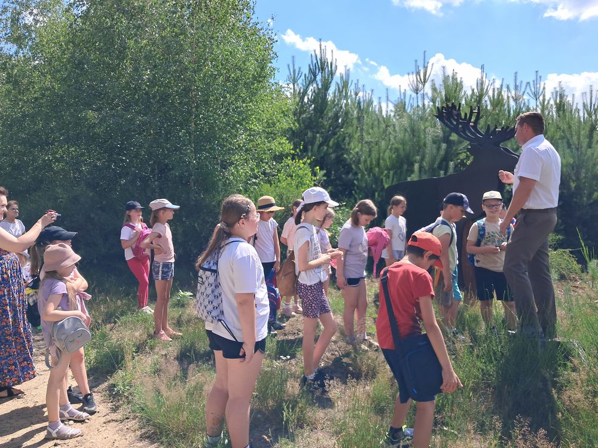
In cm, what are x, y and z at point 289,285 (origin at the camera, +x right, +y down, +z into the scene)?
(-9, 59, 475)

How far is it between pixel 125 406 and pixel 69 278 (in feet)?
4.53

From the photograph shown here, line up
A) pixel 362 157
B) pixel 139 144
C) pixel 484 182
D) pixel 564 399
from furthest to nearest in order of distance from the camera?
pixel 362 157 → pixel 139 144 → pixel 484 182 → pixel 564 399

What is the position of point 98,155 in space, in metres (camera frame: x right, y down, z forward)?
(-4.44, -1.52, 10.95)

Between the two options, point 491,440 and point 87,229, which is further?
point 87,229

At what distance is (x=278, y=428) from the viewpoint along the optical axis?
416 cm

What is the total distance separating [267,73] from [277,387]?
7853mm

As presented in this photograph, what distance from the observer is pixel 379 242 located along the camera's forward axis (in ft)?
22.1

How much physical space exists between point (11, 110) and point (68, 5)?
3.33 m

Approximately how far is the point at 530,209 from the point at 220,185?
6952 millimetres

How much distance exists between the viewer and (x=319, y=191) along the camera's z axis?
448 centimetres

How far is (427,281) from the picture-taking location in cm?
314

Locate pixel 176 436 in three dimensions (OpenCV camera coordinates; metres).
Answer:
(-1.00, 1.73, 4.00)

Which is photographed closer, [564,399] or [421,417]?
[421,417]

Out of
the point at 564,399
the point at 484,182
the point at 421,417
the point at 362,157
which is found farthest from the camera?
the point at 362,157

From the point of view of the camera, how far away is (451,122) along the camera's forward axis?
8656 millimetres

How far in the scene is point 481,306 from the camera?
18.6 ft

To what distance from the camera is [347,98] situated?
46.1ft

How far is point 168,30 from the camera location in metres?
9.91

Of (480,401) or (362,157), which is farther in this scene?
(362,157)

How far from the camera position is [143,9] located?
10.4 meters

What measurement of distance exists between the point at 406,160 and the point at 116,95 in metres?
6.58

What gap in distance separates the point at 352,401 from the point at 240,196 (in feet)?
7.23
